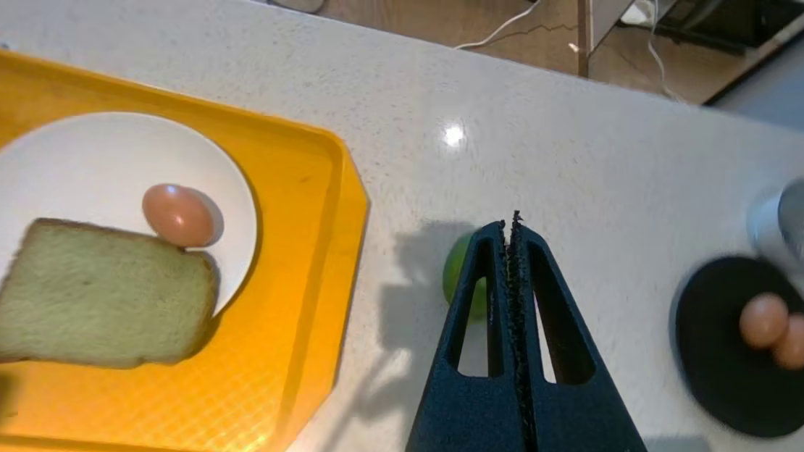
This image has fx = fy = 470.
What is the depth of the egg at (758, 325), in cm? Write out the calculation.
Real size ~ 6.0 cm
Edge pixels: (744, 339), (783, 301)
Size in the image = sqrt((783 - 744)**2 + (339 - 301)**2) = 54 px
Distance = focal length * real size / size in the image = 470 * 6.0 / 54 = 52.2 cm
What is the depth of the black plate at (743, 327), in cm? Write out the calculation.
Real size ~ 19.8 cm
Edge pixels: (725, 257), (773, 436)
Size in the image = sqrt((773 - 725)**2 + (436 - 257)**2) = 185 px
Distance = focal length * real size / size in the image = 470 * 19.8 / 185 = 50.3 cm
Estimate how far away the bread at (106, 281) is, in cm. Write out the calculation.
Real size ~ 10.2 cm
Edge pixels: (102, 365), (109, 229)
Size in the image = sqrt((109 - 102)**2 + (365 - 229)**2) = 136 px
Distance = focal length * real size / size in the image = 470 * 10.2 / 136 = 35.2 cm
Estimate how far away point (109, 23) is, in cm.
41.5
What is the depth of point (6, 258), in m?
0.339
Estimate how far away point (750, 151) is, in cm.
60.2
